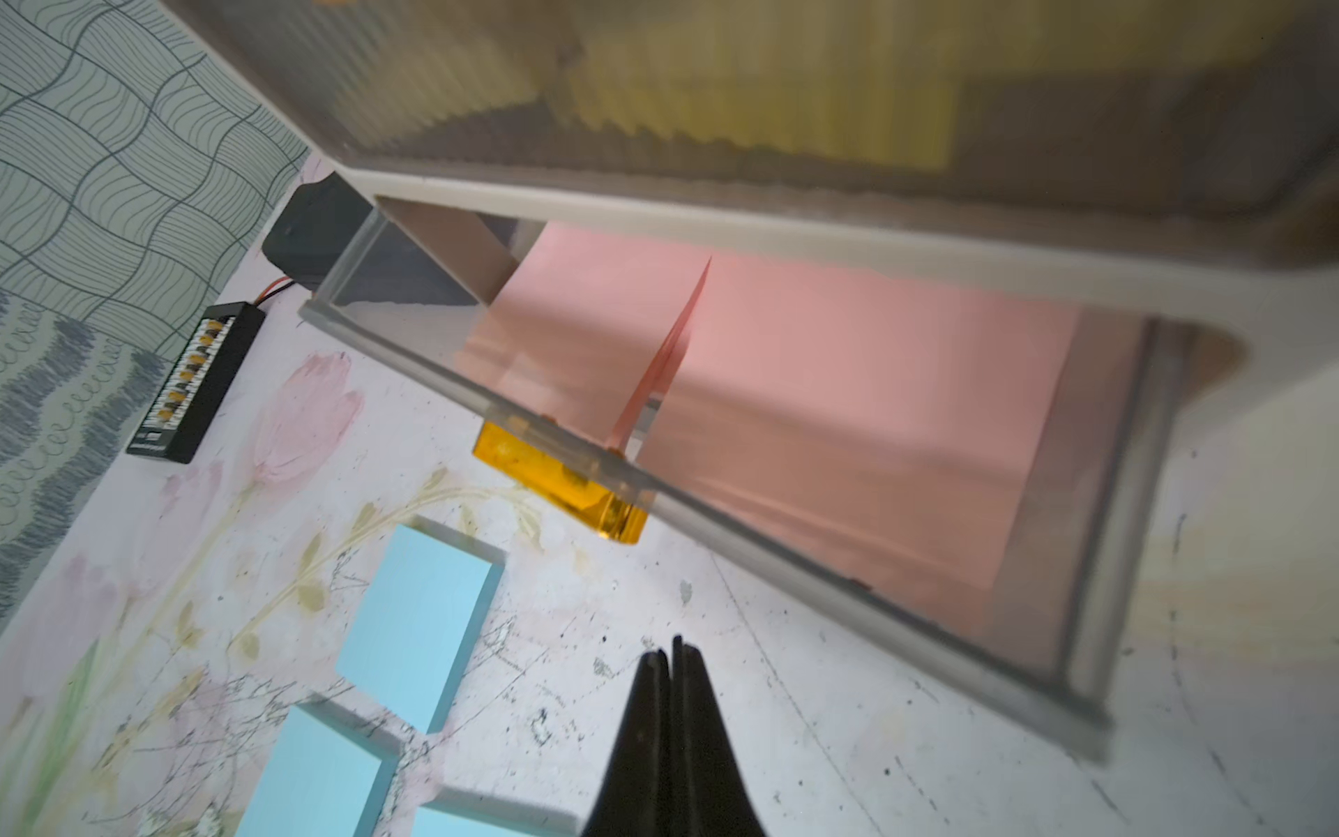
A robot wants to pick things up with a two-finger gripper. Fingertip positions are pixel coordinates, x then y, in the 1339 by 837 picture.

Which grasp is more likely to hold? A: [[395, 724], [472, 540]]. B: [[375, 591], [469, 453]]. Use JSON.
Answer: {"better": "A", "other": "finger_hits_object"}

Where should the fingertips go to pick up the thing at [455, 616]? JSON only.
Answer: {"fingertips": [[388, 719], [456, 533]]}

